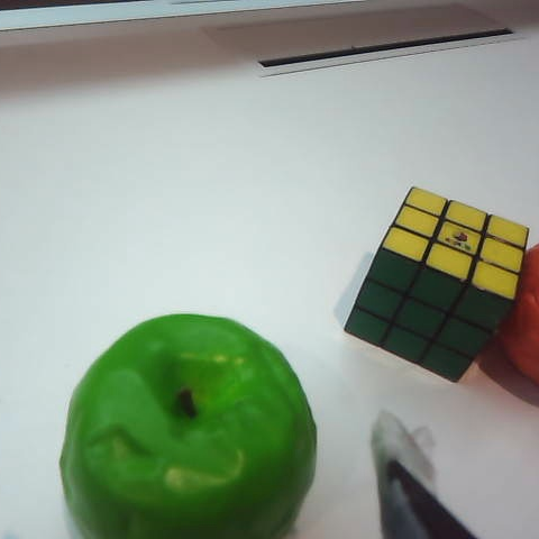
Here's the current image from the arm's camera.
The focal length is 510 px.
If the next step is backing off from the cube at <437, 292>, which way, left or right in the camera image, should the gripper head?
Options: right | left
left
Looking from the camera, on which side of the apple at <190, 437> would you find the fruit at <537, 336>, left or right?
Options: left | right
right
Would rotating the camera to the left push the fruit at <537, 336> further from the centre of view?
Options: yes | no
yes
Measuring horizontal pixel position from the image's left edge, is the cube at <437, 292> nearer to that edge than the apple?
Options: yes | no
no
